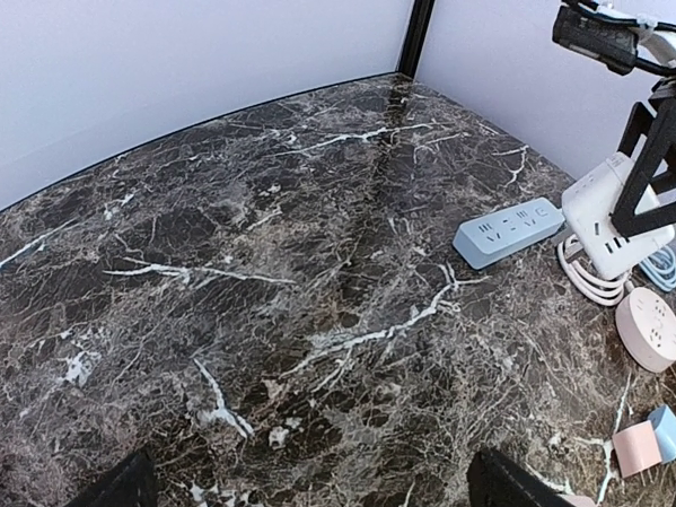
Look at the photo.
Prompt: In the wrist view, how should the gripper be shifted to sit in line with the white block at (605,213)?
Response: Just 0.167 meters right and 0.046 meters up.

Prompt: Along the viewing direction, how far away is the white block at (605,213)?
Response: 0.176 meters or so.

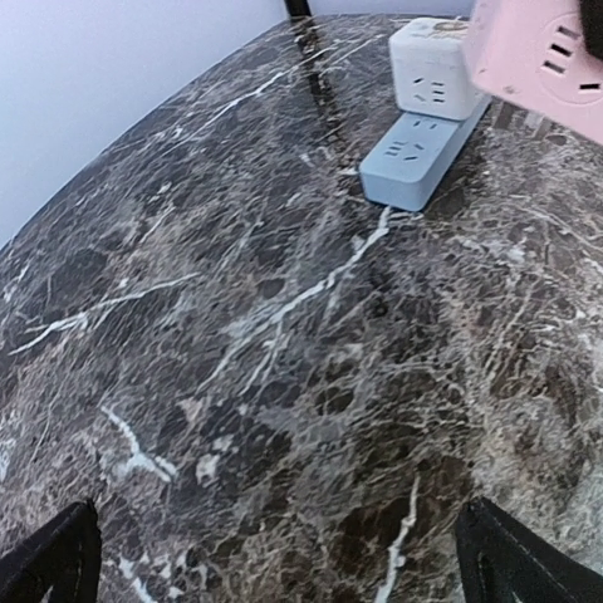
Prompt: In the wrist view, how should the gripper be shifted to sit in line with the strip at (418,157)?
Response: Just 0.088 meters right and 0.069 meters up.

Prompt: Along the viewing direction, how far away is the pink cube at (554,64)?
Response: 0.100 meters or so.

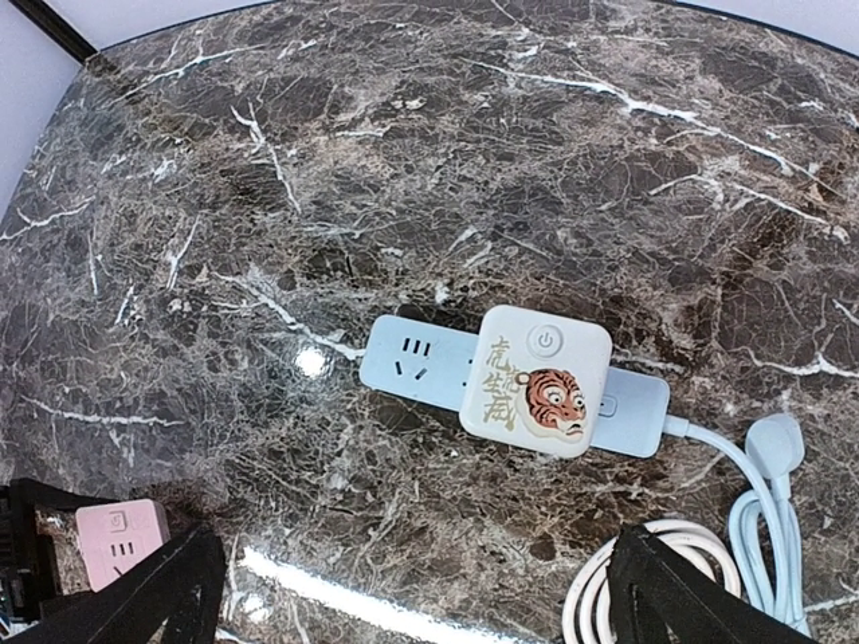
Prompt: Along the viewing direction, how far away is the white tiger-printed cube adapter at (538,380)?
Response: 0.181 meters or so.

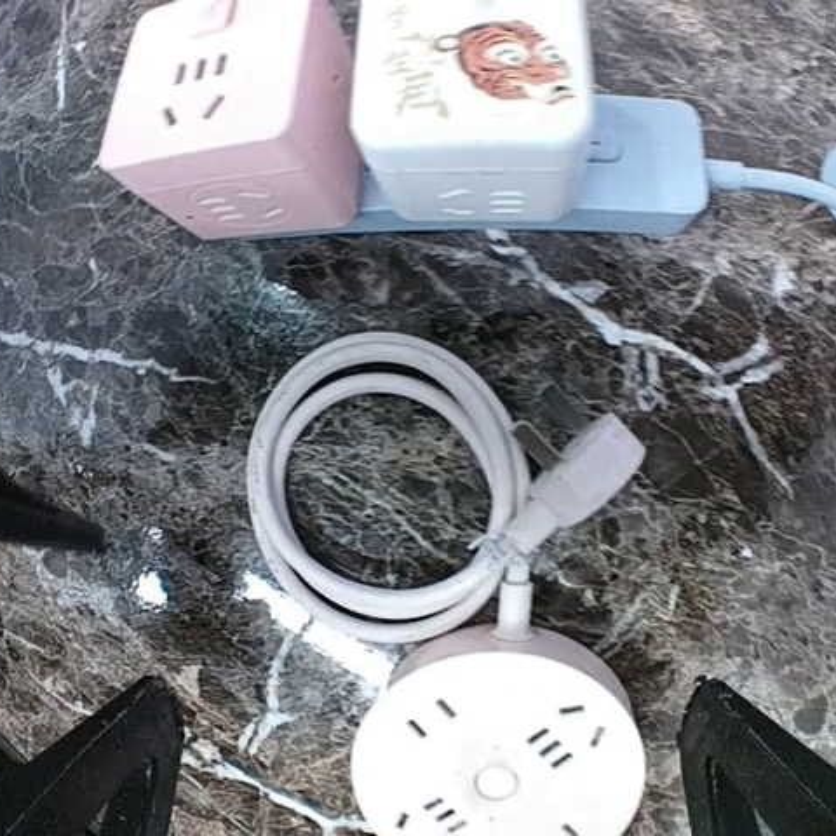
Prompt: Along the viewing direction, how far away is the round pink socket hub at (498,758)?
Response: 0.173 meters or so.

